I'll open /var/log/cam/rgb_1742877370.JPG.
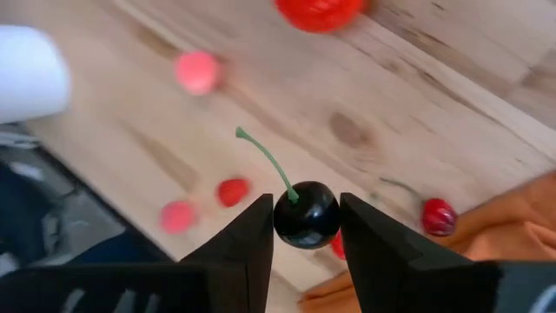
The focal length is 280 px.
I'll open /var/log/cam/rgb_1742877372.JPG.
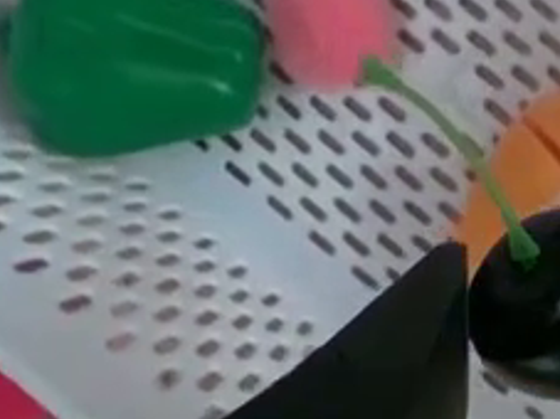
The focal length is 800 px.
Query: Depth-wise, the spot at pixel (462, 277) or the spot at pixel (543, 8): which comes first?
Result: The spot at pixel (462, 277).
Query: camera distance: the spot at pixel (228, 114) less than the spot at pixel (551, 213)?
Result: No.
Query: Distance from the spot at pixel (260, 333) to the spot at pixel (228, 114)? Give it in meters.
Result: ~0.052 m.
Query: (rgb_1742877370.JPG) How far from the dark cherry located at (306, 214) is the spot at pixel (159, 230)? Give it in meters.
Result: ~0.276 m.
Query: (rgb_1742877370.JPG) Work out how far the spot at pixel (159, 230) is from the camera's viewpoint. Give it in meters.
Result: ~0.323 m.
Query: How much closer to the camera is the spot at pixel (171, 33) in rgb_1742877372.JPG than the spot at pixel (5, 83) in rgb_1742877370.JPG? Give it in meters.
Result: 0.071 m.
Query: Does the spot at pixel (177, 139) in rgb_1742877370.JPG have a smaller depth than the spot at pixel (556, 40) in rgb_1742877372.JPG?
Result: No.
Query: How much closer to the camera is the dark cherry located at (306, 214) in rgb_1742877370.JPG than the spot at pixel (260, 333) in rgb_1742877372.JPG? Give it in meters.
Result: 0.095 m.
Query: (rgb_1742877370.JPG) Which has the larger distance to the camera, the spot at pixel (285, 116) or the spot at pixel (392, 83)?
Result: The spot at pixel (285, 116).
